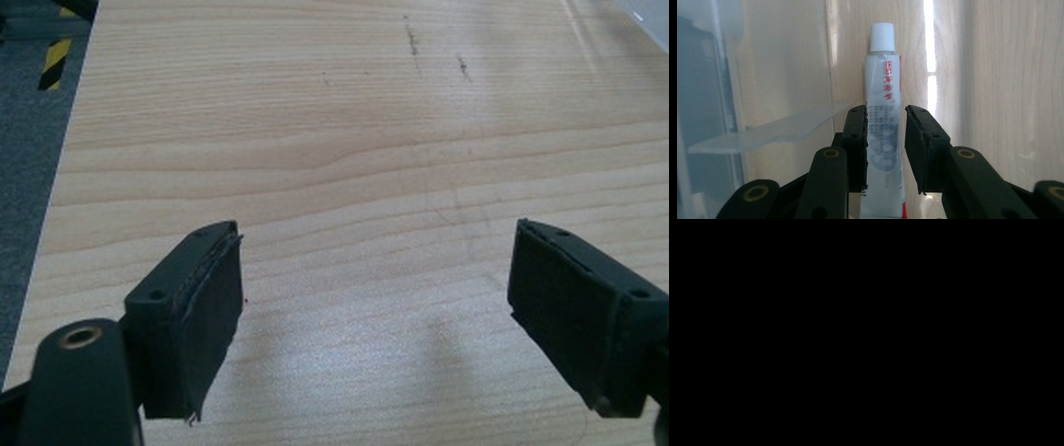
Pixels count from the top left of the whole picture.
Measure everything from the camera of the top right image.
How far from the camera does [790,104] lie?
14.1cm

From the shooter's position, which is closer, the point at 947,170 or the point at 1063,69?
the point at 947,170

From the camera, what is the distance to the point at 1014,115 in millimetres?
134

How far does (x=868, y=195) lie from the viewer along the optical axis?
3.73 inches

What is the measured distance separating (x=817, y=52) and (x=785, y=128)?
5.8cm

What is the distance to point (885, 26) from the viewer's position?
104 millimetres

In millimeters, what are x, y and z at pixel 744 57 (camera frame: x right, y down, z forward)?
(-89, -37, 139)

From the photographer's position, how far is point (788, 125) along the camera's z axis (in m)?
0.140

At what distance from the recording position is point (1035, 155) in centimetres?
13.7

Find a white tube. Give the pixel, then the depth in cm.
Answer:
(884,91), 9.5 cm

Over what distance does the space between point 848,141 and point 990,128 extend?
0.110 m

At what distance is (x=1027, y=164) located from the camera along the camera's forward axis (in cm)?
13.9

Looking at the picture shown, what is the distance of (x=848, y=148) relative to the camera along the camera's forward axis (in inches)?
3.00

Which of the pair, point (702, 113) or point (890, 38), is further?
point (702, 113)

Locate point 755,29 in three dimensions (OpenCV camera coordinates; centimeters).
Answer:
(-7.9, -5.5, 13.6)

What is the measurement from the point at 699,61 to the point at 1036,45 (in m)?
0.230

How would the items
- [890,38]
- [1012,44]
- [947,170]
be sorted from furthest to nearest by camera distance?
[1012,44]
[890,38]
[947,170]
